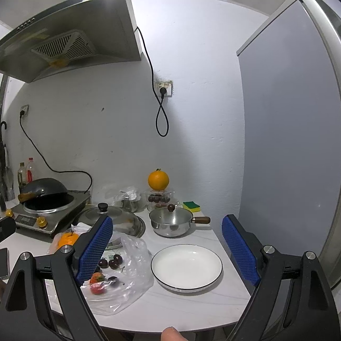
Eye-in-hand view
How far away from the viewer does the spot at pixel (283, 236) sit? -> 38.1 cm.
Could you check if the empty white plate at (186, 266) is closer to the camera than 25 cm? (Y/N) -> N.
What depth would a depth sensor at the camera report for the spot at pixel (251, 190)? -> 59.4 cm.
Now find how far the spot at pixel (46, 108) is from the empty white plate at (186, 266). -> 113.8 cm.
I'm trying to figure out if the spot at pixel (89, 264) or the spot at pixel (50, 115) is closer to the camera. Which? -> The spot at pixel (89, 264).
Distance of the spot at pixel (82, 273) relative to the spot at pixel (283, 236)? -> 53.2 cm.
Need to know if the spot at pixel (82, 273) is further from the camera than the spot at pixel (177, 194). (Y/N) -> N.
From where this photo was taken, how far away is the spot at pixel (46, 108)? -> 76.0 cm.
